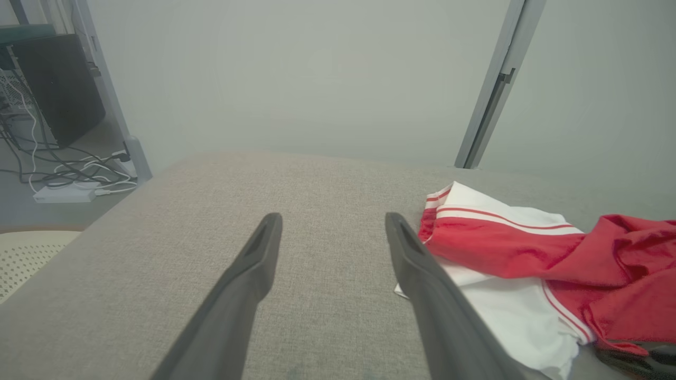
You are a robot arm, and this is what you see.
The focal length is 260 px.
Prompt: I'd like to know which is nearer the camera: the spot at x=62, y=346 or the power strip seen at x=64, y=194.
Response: The spot at x=62, y=346.

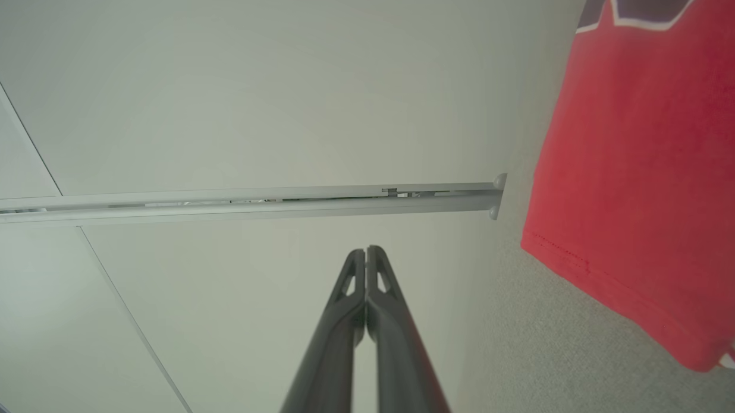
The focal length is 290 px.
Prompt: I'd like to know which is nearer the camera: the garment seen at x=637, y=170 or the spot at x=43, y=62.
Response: The garment seen at x=637, y=170.

